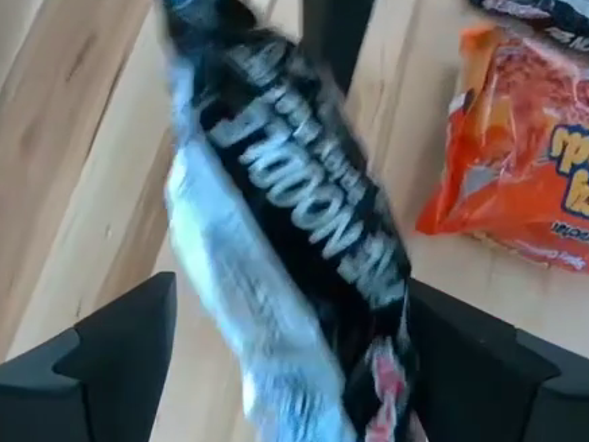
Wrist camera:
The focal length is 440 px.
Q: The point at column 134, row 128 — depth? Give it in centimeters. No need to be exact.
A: 19
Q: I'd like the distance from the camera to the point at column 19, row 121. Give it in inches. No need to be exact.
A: 7
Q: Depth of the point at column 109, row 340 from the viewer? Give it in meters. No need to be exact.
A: 0.07
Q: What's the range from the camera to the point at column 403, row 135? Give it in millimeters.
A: 245
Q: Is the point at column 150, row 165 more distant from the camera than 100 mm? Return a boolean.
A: True
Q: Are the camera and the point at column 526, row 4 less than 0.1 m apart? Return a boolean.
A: False
